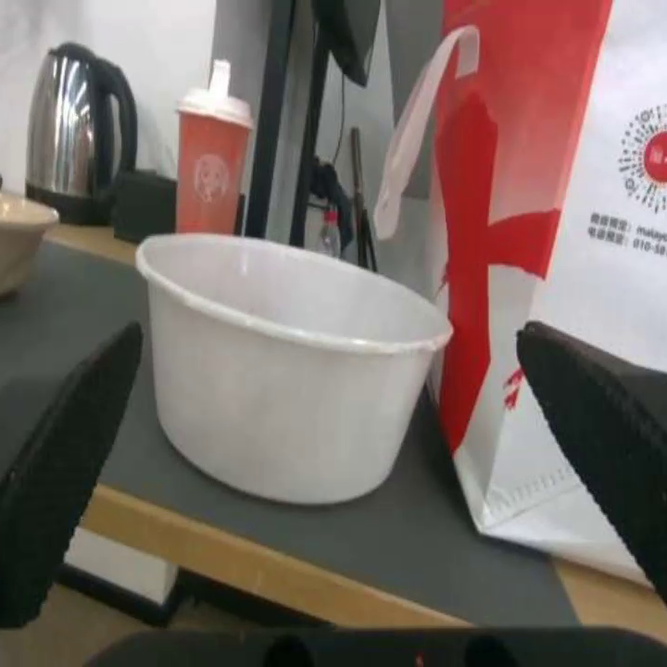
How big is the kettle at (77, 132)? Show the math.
Physical size ≈ 19.4 cm
Edges: (29, 128), (136, 139)
Size in the image = √((136 − 29)² + (139 − 128)²) = 108 px
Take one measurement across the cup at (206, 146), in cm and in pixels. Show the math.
Physical size ≈ 7.3 cm
Edges: (179, 146), (246, 147)
Size in the image = √((246 − 179)² + (147 − 146)²) = 67 px
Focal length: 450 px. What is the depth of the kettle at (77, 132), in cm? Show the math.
Distance from the camera = focal length × physical size ÷ size in the image = 450 × 19.4 ÷ 108 = 80.8 cm
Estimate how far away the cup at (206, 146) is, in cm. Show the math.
Distance from the camera = focal length × physical size ÷ size in the image = 450 × 7.3 ÷ 67 = 49.0 cm
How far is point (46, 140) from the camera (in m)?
0.799
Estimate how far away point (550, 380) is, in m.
0.105
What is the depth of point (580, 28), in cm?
25.8
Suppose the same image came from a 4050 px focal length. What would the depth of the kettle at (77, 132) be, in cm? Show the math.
Distance from the camera = focal length × physical size ÷ size in the image = 4050 × 19.4 ÷ 108 = 727.5 cm
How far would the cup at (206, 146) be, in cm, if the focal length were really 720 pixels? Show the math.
Distance from the camera = focal length × physical size ÷ size in the image = 720 × 7.3 ÷ 67 = 78.4 cm
